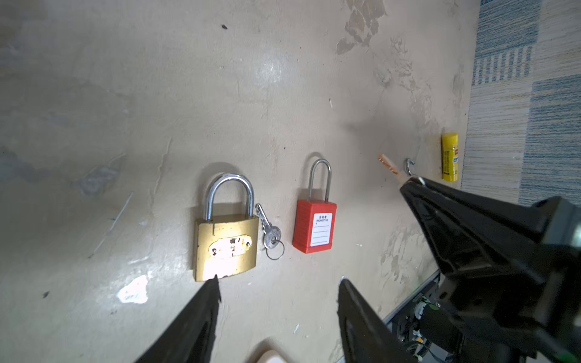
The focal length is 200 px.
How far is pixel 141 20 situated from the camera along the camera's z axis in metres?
0.121

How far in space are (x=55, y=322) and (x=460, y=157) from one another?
0.763 meters

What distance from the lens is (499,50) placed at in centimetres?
53.1

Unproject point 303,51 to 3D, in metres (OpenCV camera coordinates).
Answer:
(0.024, -0.110, 0.193)

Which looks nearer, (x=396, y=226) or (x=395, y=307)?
(x=396, y=226)

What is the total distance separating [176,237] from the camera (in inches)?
5.61

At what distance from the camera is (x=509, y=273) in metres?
0.130

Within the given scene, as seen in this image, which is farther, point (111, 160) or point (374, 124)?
point (374, 124)

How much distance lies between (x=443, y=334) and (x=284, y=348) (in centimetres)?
33.0

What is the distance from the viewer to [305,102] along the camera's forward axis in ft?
0.656

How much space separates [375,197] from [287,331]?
198 mm

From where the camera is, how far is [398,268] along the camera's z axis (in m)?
0.363

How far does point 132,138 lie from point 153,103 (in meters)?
0.023

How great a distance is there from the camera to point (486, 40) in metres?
0.549

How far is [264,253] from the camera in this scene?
18.8 centimetres

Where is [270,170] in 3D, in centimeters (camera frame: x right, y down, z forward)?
(-0.8, -0.4, 18.4)

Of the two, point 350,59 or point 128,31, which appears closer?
point 128,31

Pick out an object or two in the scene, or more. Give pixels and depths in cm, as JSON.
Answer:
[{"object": "brass padlock", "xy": [226, 245], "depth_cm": 14.7}]
